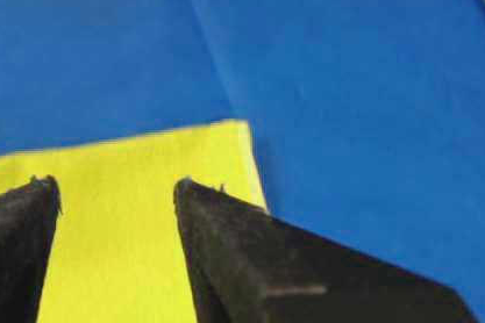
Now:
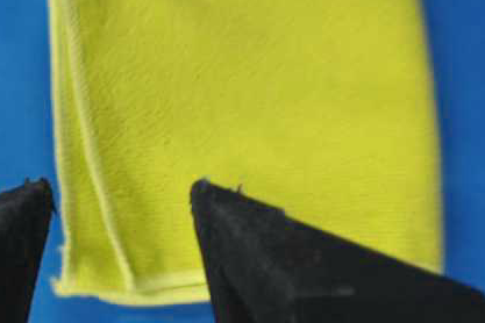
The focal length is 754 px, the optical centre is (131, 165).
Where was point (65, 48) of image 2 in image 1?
out of view
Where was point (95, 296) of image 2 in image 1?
out of view
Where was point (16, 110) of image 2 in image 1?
out of view
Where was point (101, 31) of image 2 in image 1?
out of view
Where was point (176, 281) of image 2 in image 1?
out of view
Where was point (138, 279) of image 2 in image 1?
out of view
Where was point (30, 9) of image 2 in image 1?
out of view
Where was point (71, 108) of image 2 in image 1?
out of view
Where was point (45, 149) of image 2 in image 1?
out of view
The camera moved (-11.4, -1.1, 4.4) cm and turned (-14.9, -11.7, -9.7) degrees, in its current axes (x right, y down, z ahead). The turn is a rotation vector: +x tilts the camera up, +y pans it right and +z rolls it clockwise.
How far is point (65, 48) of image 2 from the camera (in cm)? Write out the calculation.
Same point in image 1: out of view, so can't triangulate
Depth by eye ≈ 32.5 cm
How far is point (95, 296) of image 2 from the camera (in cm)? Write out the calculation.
Same point in image 1: out of view, so can't triangulate
Depth by eye ≈ 30.8 cm
